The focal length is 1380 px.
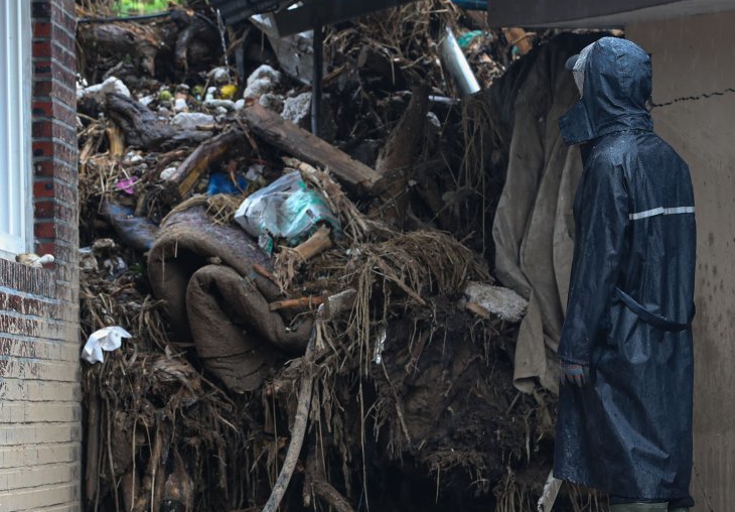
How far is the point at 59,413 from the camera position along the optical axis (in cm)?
677

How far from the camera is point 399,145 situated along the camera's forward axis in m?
8.29

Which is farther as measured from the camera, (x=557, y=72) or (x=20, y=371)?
(x=557, y=72)

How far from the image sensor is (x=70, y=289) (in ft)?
22.9

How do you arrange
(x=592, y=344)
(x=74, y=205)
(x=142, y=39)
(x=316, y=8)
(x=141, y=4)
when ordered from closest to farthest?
(x=592, y=344)
(x=74, y=205)
(x=316, y=8)
(x=142, y=39)
(x=141, y=4)

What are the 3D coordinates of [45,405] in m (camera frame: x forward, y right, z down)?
(6.58, -1.54, 0.71)

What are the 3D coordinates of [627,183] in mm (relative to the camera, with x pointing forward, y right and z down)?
(5556, 1044, -289)

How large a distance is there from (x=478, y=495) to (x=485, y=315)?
102 centimetres

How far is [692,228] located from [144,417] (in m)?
3.11

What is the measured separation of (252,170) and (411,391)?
6.34 feet

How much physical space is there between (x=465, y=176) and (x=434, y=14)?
67.6 inches

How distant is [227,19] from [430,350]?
2.20 m

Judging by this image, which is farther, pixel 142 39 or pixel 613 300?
pixel 142 39

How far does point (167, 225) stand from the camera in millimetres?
7707

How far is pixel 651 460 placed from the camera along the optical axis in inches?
216

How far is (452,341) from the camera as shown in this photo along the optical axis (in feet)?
23.9

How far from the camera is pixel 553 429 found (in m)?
7.05

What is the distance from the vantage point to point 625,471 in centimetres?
548

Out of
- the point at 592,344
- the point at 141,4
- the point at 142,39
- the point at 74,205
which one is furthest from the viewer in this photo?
the point at 141,4

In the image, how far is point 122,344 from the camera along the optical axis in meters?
7.36

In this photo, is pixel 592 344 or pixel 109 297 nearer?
pixel 592 344

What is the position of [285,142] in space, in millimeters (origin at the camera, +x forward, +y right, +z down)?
(8265, -493, -680)

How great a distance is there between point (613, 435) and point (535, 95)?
8.76 feet
